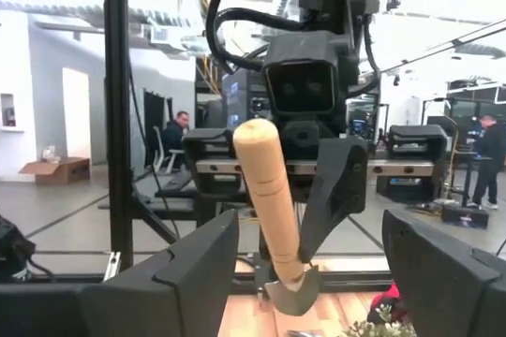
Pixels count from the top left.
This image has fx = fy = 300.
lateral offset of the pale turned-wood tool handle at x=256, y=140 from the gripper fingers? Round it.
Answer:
Left: 0.02 m
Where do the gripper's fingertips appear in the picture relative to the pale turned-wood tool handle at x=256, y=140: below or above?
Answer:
Below
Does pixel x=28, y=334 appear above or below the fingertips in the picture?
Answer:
Below
